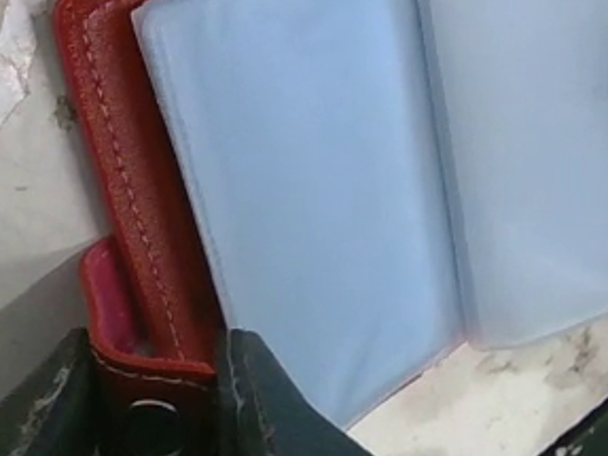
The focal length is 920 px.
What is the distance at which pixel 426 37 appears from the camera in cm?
17.4

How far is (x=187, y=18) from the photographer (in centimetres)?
14.1

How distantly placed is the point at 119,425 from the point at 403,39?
0.289 feet

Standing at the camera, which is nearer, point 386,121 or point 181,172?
point 181,172

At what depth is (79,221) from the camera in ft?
0.493

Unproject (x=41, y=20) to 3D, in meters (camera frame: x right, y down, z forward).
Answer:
(-0.040, -0.032, 0.137)

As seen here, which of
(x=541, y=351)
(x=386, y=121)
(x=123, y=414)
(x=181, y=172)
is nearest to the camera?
(x=123, y=414)

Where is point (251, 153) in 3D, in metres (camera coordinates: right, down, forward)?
(-0.009, -0.012, 0.155)

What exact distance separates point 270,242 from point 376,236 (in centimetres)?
2.6

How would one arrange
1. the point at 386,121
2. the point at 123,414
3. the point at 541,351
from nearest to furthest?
1. the point at 123,414
2. the point at 386,121
3. the point at 541,351

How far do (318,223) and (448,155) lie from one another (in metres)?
0.033

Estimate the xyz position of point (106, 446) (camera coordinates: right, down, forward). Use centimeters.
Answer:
(-2.8, 3.1, 12.7)

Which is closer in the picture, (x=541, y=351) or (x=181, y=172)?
(x=181, y=172)

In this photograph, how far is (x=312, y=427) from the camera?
0.331 feet

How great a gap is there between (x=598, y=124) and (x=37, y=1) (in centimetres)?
11.0

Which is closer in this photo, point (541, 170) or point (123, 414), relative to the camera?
point (123, 414)

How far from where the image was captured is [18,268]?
0.146m

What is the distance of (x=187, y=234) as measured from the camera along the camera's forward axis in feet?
0.511

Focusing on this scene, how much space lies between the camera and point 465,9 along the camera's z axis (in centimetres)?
17.2

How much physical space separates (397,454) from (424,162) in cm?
7.5

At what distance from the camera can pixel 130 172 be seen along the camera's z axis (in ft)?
0.480

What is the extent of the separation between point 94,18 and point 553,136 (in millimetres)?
94

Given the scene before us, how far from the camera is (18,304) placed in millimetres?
148
